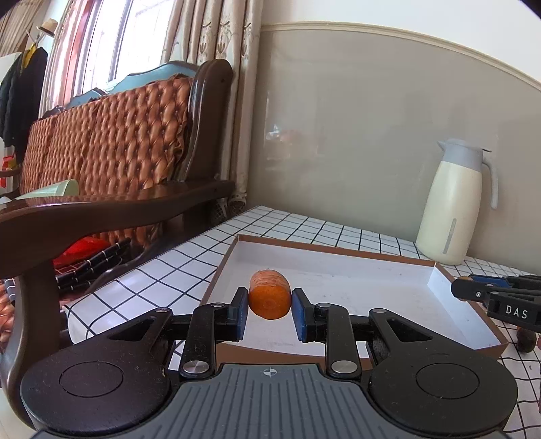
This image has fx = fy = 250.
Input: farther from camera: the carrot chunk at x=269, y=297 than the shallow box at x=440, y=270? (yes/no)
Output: No.
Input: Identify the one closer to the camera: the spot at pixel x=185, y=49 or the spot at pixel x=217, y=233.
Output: spot at pixel x=217, y=233
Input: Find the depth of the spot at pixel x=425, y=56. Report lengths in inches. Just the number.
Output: 17.4
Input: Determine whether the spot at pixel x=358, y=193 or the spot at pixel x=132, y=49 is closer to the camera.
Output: spot at pixel x=358, y=193
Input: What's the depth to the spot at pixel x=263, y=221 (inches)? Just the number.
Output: 23.0
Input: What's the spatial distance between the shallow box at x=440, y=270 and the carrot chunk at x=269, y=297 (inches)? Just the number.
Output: 13.6
